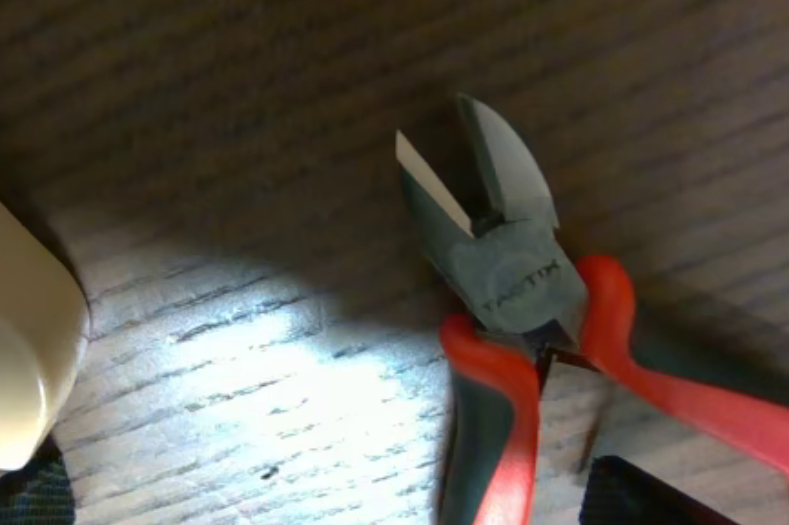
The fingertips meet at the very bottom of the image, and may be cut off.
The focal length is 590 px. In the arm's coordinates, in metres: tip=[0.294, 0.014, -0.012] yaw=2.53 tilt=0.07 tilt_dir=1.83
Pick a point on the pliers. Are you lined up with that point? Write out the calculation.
Pliers: pixel (553, 307)
Where the gripper would land: (320, 485)
Error right in the picture ≈ 0.028 m
Error up in the picture ≈ 0.040 m
Picture right, in the arm's axes = (cos(yaw), sin(yaw)) = (cos(2.53), sin(2.53)) = (-0.819, 0.574)
Picture up, in the arm's axes = (-sin(yaw), cos(yaw)) = (-0.574, -0.819)
Move = error right × picture right + error up × picture up = 0.028 × (-0.819, 0.574) + 0.040 × (-0.574, -0.819) = (-0.046, -0.017) m
Target = tip + move = (0.294, 0.014) + (-0.046, -0.017) = (0.248, -0.003) m
Length of the move = √((-0.046)² + (-0.017)²) = 0.049 m
Lined up (within 0.02 m)? 0.049 ≥ 0.02, so no
